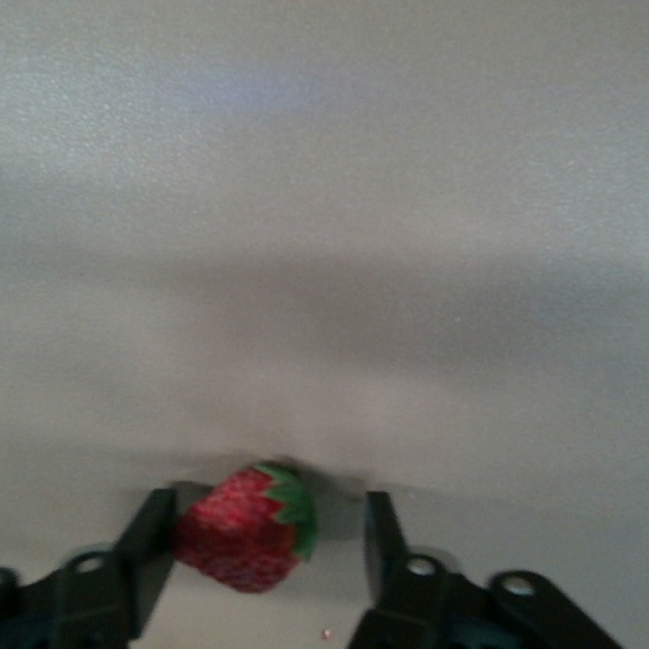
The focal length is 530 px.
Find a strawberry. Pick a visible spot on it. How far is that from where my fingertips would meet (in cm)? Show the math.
Where the fingertips would meet: pixel (274, 517), depth ≈ 16.4 cm
Strawberry: pixel (245, 529), depth ≈ 13.6 cm
Forward = object depth - fingertip depth = 13.6 - 16.4 = -2.8 cm
Right of the fingertips ≈ -0.6 cm
Down from the fingertips ≈ -0.7 cm
Straight-line distance = √(forward² + right² + down²) = √((-2.8)² + (-0.6)² + (-0.7)²) = 2.9 cm
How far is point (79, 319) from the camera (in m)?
0.144
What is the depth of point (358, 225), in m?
0.138
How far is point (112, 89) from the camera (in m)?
0.131
